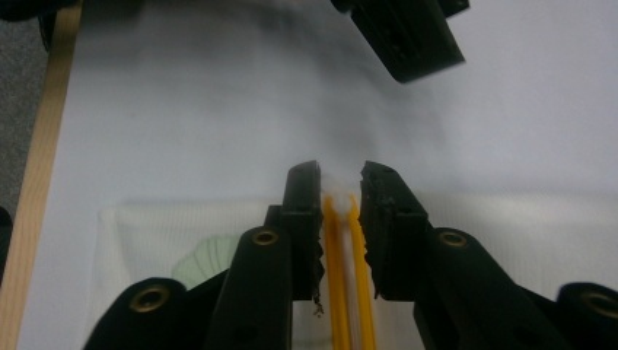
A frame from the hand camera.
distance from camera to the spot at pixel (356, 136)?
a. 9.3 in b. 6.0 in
b.
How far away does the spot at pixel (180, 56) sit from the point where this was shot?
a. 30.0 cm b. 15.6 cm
b.
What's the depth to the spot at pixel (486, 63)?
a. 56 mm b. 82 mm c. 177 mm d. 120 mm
c.
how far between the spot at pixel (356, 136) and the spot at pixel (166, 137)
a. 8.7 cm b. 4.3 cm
a.
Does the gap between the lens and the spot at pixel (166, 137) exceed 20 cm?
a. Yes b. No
b.
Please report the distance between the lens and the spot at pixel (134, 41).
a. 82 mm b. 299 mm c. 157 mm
c.
